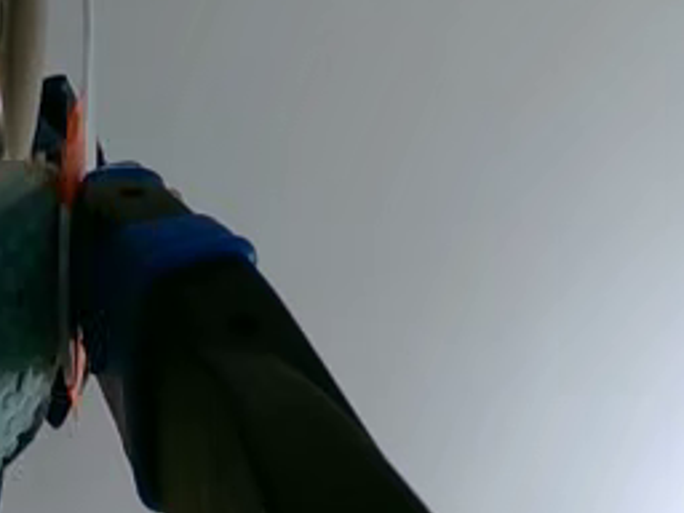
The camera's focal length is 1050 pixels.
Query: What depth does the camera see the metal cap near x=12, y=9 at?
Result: It's 14.3 cm away.
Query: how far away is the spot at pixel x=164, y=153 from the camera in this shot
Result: Its depth is about 112.0 cm.
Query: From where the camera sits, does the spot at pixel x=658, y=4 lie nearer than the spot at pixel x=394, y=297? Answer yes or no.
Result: Yes.
